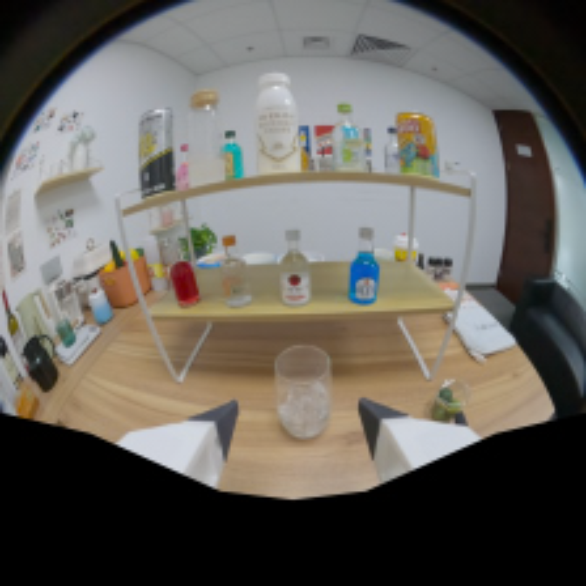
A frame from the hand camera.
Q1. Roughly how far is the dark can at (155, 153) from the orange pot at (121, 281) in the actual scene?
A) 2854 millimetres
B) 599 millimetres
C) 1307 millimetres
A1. B) 599 millimetres

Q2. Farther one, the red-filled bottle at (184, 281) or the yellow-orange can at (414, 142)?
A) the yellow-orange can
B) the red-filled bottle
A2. B) the red-filled bottle

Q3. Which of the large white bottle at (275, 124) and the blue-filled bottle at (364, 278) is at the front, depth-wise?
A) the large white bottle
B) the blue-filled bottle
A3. A) the large white bottle

